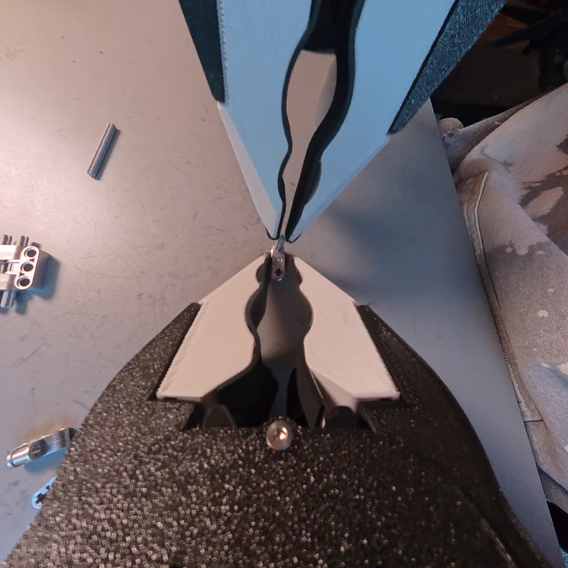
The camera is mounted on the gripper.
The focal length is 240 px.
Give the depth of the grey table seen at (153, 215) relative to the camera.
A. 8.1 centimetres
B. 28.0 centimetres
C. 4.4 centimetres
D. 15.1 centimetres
D
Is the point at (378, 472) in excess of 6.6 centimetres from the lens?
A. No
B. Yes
A
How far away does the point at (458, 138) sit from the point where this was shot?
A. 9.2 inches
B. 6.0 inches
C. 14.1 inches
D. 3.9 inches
A
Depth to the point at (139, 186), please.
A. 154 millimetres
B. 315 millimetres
A
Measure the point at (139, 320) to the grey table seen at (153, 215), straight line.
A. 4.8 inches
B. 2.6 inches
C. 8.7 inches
B
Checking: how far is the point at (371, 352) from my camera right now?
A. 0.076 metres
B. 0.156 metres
A
